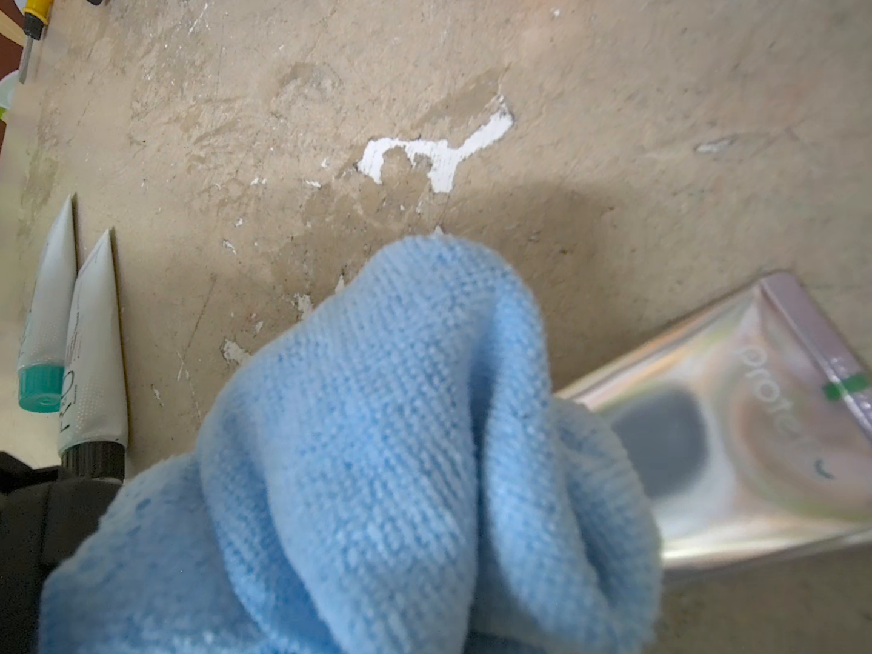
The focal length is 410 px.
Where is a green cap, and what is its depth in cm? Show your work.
Position in the image: (39, 379)
Edges: (41, 364), (41, 412)
Span in the image = 412 − 364 = 48 px
True span ≈ 2.9 cm
Depth = focal length × true span / span in the image = 410 × 2.9 / 48 = 24.8 cm
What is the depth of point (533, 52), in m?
0.132
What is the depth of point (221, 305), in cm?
20.6
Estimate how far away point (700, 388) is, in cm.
10.0
